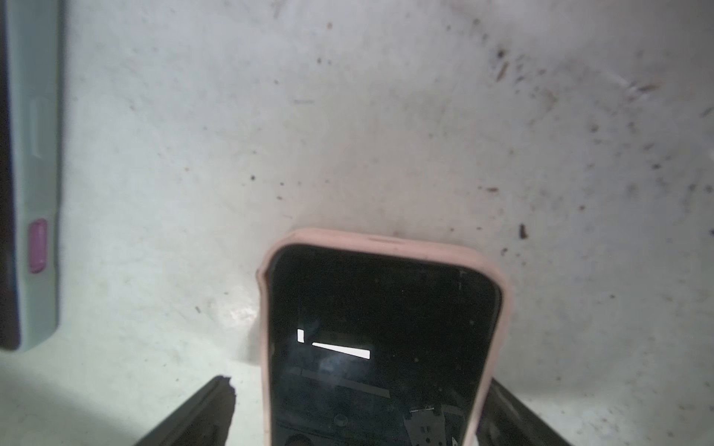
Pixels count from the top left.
Question: How much extra depth does the point at (180, 307) have over the point at (158, 98)? (Unit: cm) A rough figure will do.
Answer: 2

Question: I'd like to know which is nearer the camera: the point at (67, 289) or the point at (505, 255).
Answer: point at (505, 255)

Question: What distance is the point at (133, 101) from the camera at? (Unit: cm) A rough figure will do.
Answer: 8

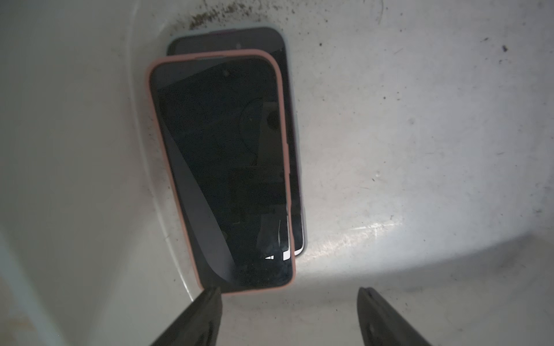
Question: What distance is the point at (319, 193) from the camera at? (Unit: cm) A rough figure will do.
Answer: 13

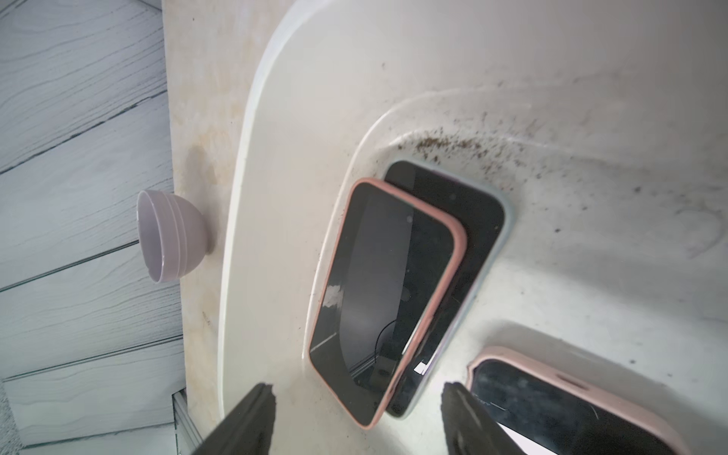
Question: What distance is the point at (189, 278) from the camera at? (Unit: cm) A rough figure will do.
Answer: 45

